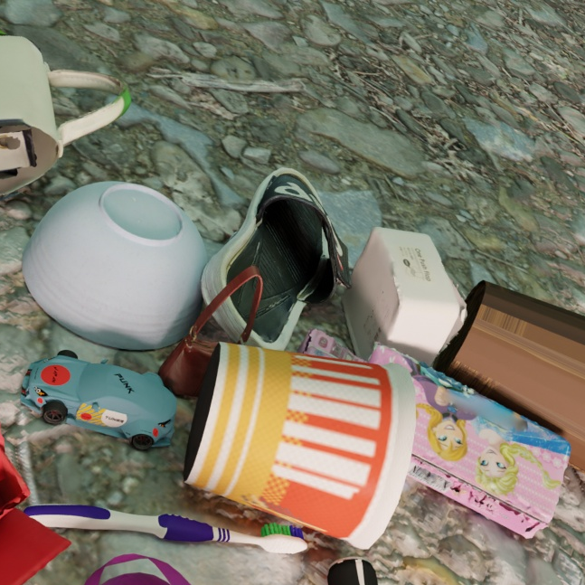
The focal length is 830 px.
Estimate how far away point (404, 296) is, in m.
0.664
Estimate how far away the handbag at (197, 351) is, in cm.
58.1
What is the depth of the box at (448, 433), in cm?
64.6
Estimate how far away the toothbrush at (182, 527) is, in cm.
51.7
